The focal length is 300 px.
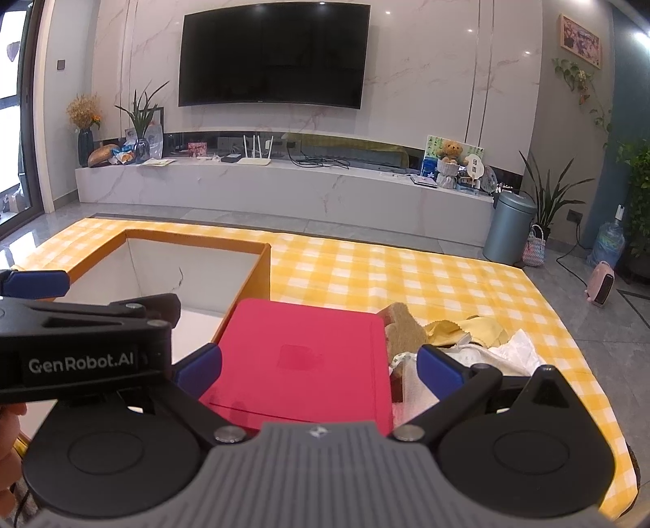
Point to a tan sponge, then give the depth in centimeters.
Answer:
[404,329], 32.6 centimeters

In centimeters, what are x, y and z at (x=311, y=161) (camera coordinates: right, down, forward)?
(-6.1, -69.9, 183.5)

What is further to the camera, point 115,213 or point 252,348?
point 115,213

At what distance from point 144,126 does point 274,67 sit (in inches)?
40.18

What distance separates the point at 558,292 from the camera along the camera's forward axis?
4.432ft

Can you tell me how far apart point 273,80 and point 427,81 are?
37.05 inches

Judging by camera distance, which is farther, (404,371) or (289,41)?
(289,41)

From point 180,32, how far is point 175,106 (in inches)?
23.02

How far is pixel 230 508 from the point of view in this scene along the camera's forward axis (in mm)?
39

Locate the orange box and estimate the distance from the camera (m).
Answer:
[255,272], 0.295 m

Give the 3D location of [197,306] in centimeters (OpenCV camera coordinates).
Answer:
(-16.9, 4.5, 39.1)

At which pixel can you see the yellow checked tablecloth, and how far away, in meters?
(406, 280), 0.523 meters

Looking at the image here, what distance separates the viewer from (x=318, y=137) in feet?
5.950

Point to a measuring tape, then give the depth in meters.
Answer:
(401,358), 0.266 meters

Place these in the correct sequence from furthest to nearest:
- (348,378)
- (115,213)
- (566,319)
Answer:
(115,213) > (566,319) > (348,378)

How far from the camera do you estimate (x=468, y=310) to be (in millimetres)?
454

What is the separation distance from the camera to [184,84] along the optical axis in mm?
1590

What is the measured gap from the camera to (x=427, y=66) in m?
1.463

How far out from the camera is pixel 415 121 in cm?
166.2

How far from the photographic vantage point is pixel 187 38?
141.2 centimetres

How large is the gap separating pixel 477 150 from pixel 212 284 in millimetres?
1904
